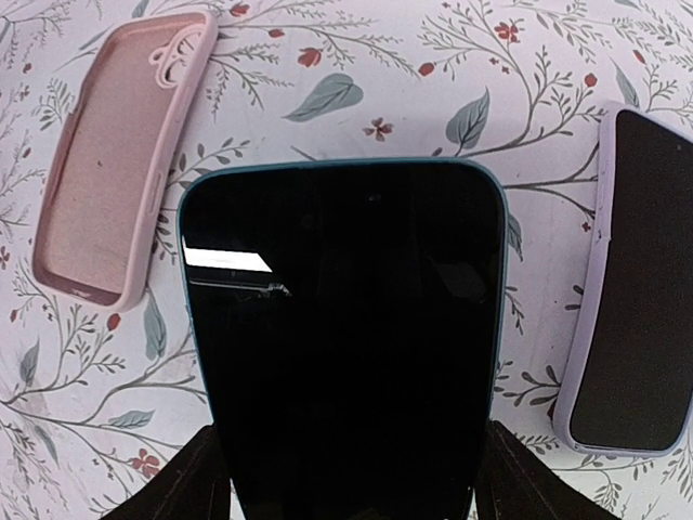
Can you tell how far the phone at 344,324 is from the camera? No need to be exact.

Its depth is about 8 centimetres.

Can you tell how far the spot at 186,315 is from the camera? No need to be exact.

Its depth is about 14 centimetres.

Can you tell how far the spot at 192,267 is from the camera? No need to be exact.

Its depth is about 8 centimetres.

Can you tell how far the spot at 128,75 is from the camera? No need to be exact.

Its depth is about 15 centimetres.

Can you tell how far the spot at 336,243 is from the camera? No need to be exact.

Its depth is about 8 centimetres.

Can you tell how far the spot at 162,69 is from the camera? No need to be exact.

Its depth is about 15 centimetres.

